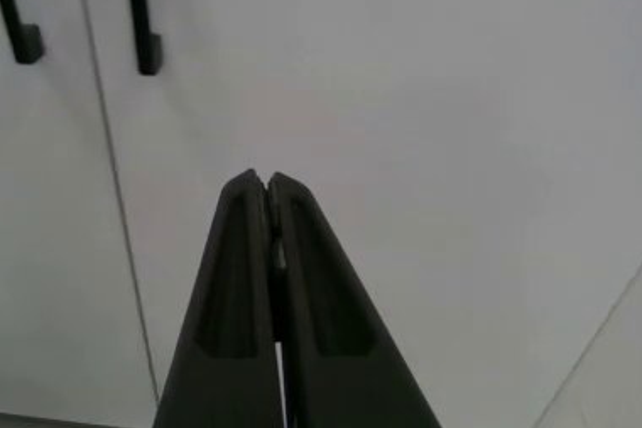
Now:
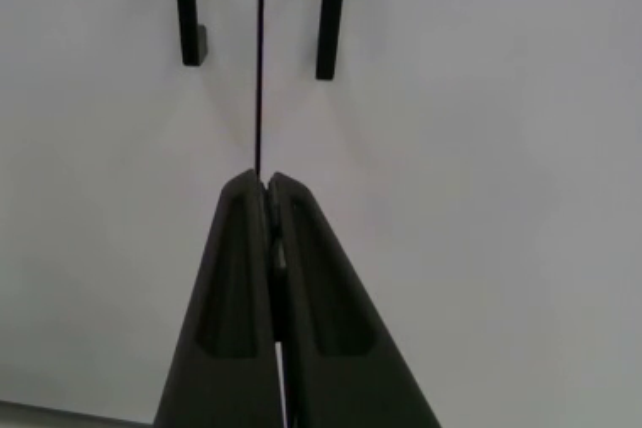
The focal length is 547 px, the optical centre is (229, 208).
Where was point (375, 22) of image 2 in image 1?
[192, 20]
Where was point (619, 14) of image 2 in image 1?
[413, 9]
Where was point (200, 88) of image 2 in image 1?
[44, 86]
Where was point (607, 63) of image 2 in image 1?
[413, 57]
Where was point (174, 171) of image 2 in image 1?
[35, 169]
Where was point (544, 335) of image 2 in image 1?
[410, 325]
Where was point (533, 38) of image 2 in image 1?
[340, 33]
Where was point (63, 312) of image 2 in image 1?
out of view
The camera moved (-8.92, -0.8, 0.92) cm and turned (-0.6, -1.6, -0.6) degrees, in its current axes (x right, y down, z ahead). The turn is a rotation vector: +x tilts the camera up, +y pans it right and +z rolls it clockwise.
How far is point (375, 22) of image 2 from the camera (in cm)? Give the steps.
Match in image 1: (192, 20)
Lens distortion: small
Without the rotation = (192, 20) rotated by (0.6, 1.6, 0.6) degrees = (209, 14)
Disparity in x = 209 − 375 = -166 px
Pixels from centre = 209 − 229 = -20 px
Depth = (focal length × move right − pixels from centre × move ahead) / disparity = (547 × (-8.92) − (-20) × 0.92) / (-166) = (-4879.24 − (-18.4)) / (-166) = -4860.84 / (-166) = 29.3 cm
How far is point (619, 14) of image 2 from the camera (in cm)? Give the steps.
Match in image 1: (413, 9)
Lens distortion: too large to triangulate
Estimated depth ≈ 26.7 cm
